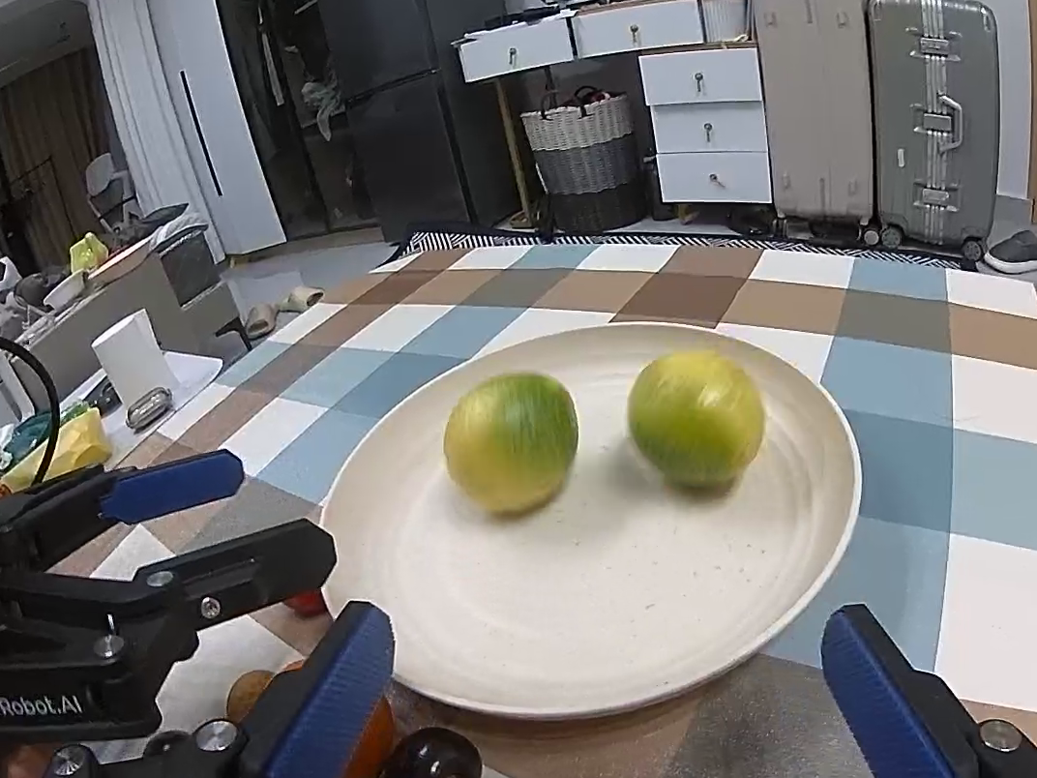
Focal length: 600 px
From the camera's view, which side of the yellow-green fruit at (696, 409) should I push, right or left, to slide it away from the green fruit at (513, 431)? left
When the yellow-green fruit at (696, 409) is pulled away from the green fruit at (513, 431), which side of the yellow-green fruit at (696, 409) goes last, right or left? left
